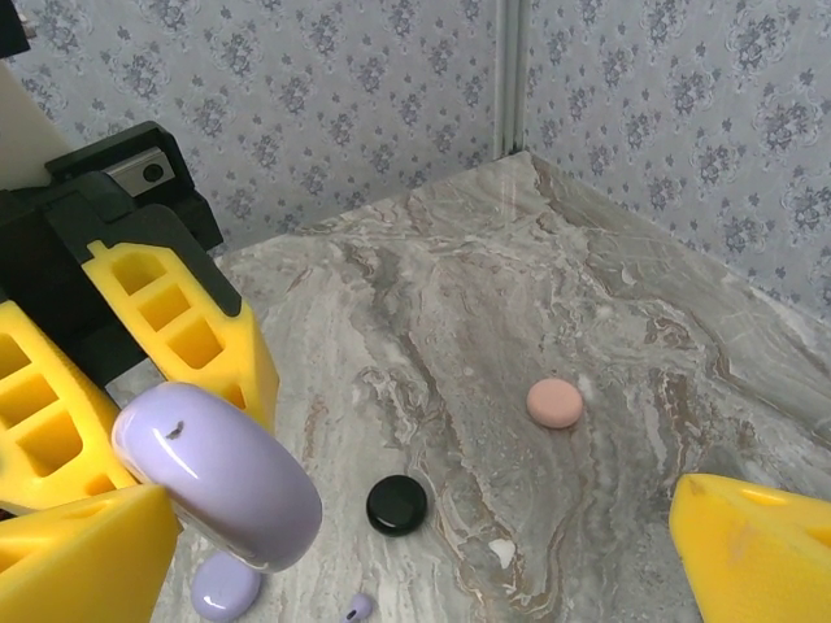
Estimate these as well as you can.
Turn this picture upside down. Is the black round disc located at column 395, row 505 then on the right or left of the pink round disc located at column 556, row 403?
right

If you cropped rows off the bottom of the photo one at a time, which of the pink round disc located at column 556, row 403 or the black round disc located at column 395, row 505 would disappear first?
the black round disc

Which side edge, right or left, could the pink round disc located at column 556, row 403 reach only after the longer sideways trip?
left

